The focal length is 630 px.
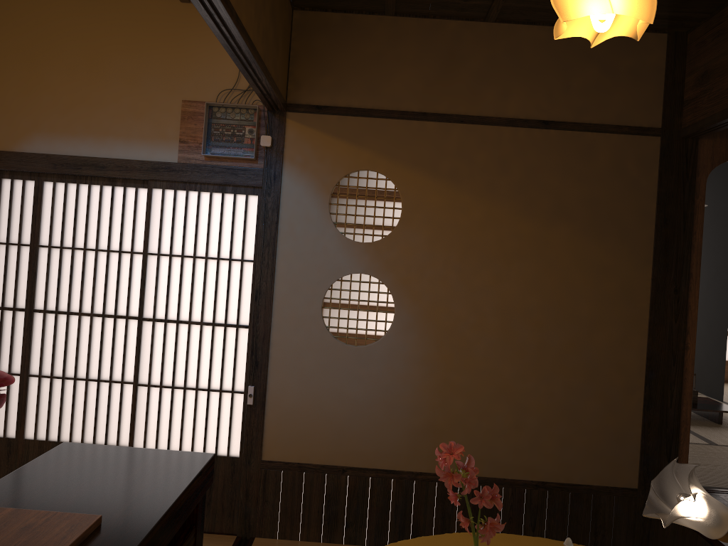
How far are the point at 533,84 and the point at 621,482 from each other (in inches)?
91.1

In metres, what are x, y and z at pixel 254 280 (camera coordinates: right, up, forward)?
(-0.63, -0.15, 3.63)

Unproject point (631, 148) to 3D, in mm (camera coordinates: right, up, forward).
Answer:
(1525, 603, 3590)

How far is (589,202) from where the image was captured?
3592 millimetres

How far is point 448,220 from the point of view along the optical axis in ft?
11.8

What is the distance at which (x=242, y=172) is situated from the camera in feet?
11.9

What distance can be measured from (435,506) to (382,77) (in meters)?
2.46

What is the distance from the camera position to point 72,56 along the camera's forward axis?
3.65 metres

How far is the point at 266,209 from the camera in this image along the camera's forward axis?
3614 millimetres

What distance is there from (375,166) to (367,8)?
89 centimetres

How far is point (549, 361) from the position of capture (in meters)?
3.58

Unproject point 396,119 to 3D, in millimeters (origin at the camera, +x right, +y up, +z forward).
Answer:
(186, 774, 3614)

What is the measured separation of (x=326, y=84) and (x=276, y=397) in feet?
5.98

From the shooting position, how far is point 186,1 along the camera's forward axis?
11.9 ft

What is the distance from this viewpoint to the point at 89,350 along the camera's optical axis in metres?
3.68

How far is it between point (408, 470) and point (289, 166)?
1.87 meters

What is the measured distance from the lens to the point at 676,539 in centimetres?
330

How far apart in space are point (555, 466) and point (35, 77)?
3731mm
